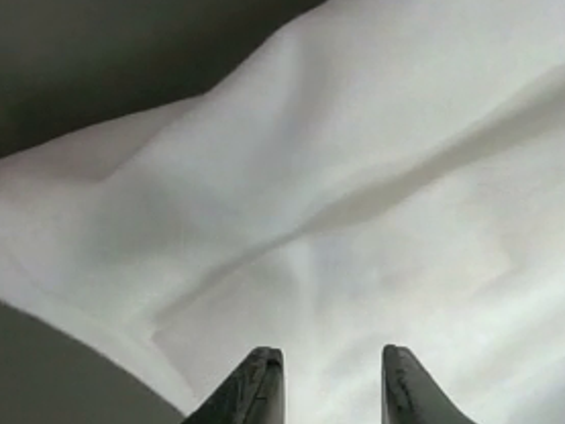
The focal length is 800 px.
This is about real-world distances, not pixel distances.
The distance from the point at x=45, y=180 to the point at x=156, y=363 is 5.1 centimeters.
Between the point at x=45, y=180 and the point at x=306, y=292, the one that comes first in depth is the point at x=45, y=180.
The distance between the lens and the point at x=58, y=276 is 16.2 centimeters.
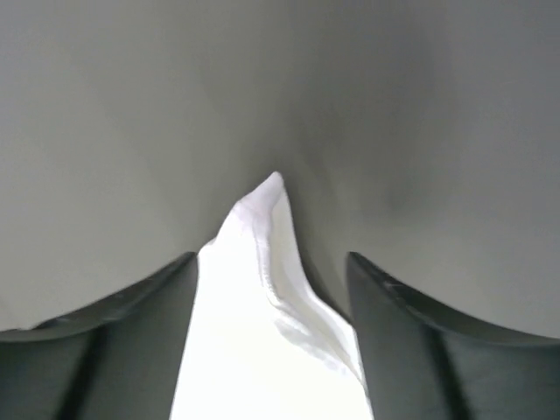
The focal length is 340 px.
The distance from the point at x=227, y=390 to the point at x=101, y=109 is 19.6 centimeters.
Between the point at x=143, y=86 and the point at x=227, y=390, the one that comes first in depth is the point at x=143, y=86.
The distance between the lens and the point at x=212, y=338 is 20.9 centimeters.
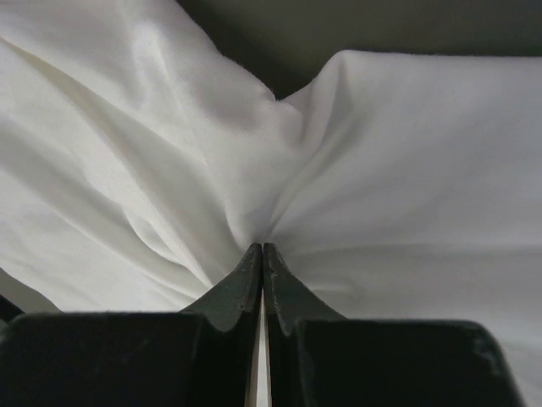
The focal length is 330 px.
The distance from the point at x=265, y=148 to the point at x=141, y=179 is 6.2 centimeters.
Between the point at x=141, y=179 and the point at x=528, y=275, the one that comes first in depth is the point at x=528, y=275.
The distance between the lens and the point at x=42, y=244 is 22.5 centimeters.
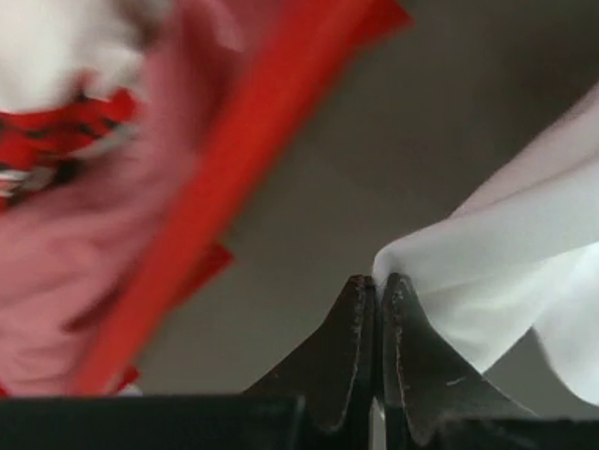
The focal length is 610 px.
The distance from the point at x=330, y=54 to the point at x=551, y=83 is 8.2 centimeters.
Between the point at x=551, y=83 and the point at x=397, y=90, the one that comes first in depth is the point at x=551, y=83.
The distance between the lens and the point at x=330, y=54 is 13.1 centimeters.
